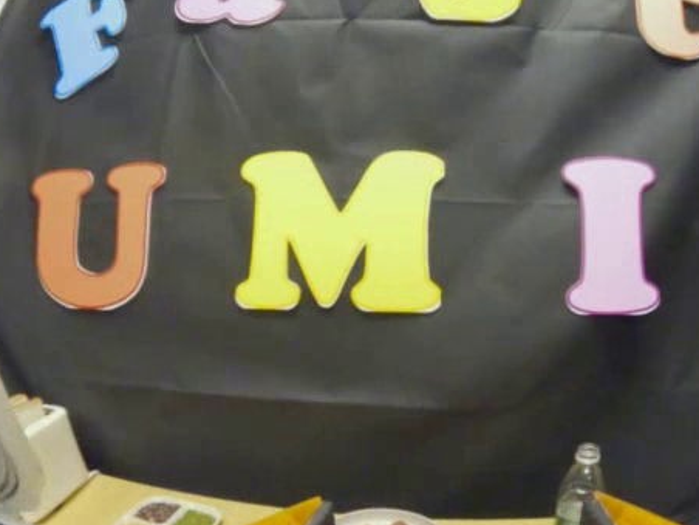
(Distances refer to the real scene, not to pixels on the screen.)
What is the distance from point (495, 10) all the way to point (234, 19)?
1.651 feet

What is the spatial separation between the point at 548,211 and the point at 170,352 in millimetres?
720

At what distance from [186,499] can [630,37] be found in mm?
1286

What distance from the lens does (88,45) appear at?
85.3cm

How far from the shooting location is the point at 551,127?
2.609 ft

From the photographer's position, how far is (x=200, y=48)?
0.862m

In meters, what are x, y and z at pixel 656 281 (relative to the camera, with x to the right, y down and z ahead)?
(0.529, 0.026, 0.746)

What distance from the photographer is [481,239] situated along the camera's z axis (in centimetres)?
80.5

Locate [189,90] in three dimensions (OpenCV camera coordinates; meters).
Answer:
(-0.317, -0.370, 0.863)

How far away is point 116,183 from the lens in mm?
863

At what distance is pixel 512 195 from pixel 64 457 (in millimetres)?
947

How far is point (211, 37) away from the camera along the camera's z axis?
0.861 m

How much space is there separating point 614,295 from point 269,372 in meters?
0.614

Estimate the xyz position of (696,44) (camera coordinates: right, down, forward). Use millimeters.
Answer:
(676, -553, 753)

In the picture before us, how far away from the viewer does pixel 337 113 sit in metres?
0.848

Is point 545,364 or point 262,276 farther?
point 262,276

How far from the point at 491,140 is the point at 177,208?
22.40 inches

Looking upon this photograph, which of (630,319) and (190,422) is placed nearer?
(630,319)

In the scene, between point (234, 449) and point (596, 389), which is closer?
point (596, 389)

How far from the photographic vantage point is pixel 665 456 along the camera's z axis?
0.726 meters

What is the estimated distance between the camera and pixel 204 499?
76.1 cm
